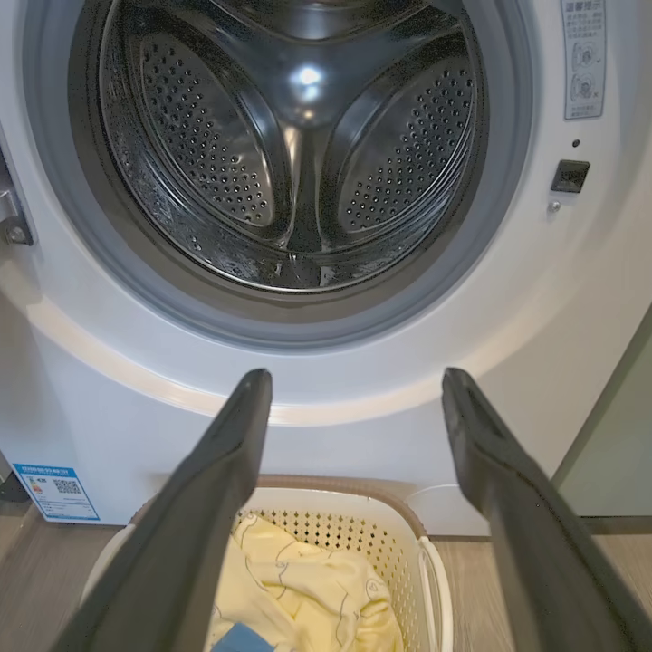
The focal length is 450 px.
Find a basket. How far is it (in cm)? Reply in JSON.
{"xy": [345, 522], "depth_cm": 48.9}
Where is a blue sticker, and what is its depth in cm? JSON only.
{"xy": [52, 483], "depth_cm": 48.6}
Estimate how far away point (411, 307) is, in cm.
36.8
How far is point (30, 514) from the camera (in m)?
0.576
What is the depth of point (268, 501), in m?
0.479
